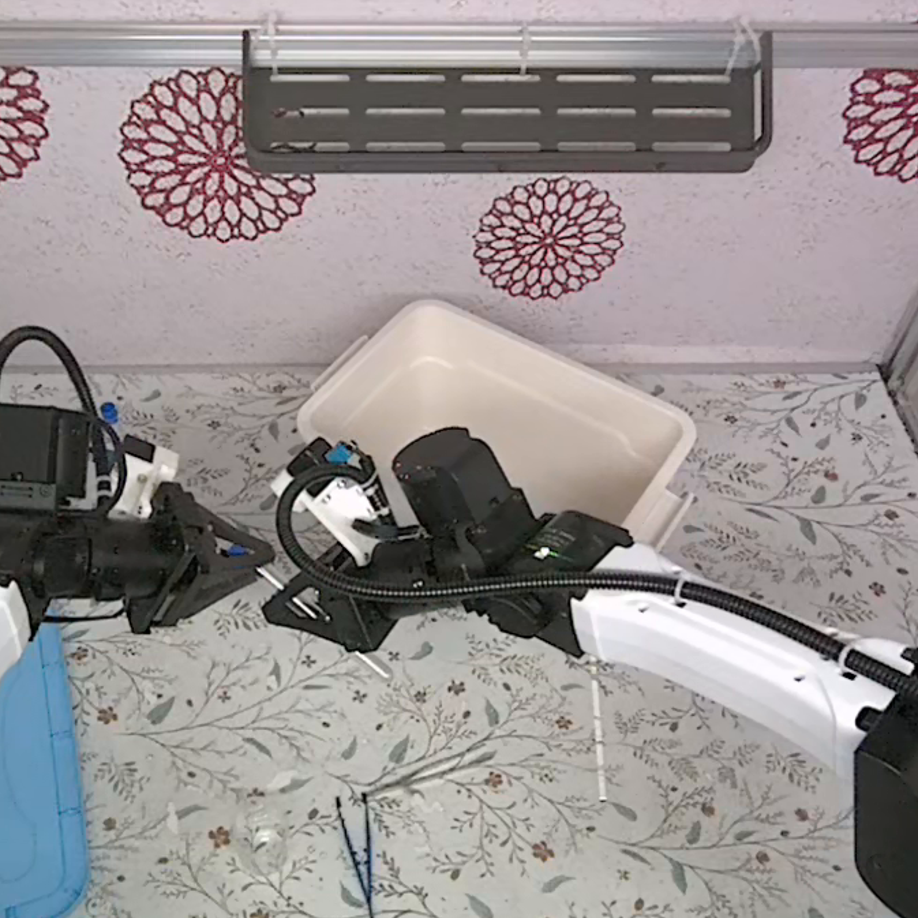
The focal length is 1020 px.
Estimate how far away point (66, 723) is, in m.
0.95
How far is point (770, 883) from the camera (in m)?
0.86
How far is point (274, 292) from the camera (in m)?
1.20
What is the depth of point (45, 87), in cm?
99.9
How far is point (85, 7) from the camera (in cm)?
93.3
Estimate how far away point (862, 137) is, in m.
1.05
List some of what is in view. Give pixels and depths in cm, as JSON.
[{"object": "clear petri dish", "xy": [265, 840], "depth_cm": 87.8}, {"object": "blue tweezers", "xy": [362, 854], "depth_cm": 86.8}]
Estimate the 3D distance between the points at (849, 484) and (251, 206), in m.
0.73
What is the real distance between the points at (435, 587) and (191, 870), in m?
0.36
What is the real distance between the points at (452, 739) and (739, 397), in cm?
57.3
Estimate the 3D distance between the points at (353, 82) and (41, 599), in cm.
59.4
